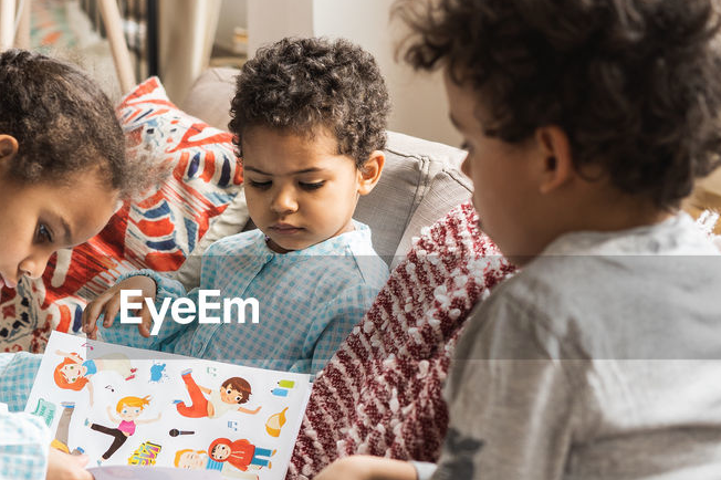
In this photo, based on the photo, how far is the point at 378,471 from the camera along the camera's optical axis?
104cm

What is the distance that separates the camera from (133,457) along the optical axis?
1.43 metres

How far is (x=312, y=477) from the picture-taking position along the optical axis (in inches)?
55.6

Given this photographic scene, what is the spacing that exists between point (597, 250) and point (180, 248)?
1253 mm

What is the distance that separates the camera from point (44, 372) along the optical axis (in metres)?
1.52

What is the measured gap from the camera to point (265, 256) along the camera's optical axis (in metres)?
1.79

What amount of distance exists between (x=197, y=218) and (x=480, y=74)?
1.23m

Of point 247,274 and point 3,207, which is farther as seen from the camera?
point 247,274

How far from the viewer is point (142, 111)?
2288 millimetres

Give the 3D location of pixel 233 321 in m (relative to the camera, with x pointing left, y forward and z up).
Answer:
(0.17, 1.77, -0.11)

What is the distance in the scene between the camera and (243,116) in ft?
5.60

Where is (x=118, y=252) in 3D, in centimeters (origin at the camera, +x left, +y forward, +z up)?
(39, 216, -2)

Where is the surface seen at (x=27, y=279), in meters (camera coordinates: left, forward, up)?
(0.53, 2.15, -0.06)

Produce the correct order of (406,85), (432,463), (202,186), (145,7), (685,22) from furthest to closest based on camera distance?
(145,7)
(406,85)
(202,186)
(432,463)
(685,22)

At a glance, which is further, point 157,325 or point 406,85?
point 406,85

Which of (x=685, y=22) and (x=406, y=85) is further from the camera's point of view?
(x=406, y=85)

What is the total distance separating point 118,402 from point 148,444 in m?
0.07

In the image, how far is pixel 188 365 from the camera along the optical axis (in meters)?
1.52

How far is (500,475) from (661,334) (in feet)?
0.49

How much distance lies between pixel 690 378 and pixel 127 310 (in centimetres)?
109

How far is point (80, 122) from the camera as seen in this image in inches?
52.9

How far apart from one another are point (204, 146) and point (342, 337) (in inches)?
25.9

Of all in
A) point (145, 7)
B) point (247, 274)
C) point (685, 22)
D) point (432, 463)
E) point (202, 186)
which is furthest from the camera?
point (145, 7)
